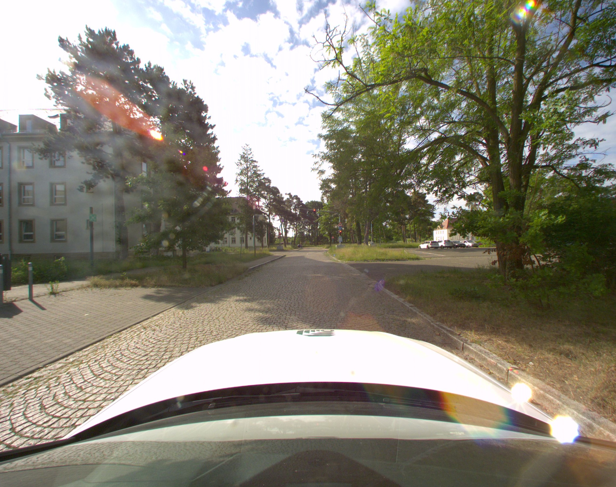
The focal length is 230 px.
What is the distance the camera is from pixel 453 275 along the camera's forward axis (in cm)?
837

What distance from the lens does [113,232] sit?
21.8 meters

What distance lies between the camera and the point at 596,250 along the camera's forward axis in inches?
228

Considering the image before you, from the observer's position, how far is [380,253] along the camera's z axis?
20.1 m

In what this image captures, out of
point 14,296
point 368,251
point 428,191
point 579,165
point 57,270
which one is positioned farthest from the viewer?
point 368,251

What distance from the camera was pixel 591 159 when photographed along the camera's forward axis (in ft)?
23.0

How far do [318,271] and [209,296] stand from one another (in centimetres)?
622

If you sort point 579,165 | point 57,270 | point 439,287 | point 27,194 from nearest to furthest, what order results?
point 439,287
point 579,165
point 57,270
point 27,194

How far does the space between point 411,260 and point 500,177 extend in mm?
12614

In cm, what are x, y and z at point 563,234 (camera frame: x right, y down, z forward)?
(582, -18, 533)

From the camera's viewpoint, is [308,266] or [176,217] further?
[308,266]

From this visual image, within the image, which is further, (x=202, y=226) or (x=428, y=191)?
(x=202, y=226)

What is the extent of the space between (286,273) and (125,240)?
16376mm

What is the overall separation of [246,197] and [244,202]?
27.6 ft

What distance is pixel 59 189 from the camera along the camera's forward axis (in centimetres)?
2302

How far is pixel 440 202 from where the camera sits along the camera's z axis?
875cm

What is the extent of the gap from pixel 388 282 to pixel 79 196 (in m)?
28.9

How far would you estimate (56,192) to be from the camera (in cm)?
2275

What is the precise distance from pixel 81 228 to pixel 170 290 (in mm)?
21528

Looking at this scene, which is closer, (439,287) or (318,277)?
(439,287)

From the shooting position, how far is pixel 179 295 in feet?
24.8

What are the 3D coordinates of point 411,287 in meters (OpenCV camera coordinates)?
(2.77, 1.26, 6.47)

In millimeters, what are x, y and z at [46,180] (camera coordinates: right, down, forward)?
(-25214, -5733, 21843)
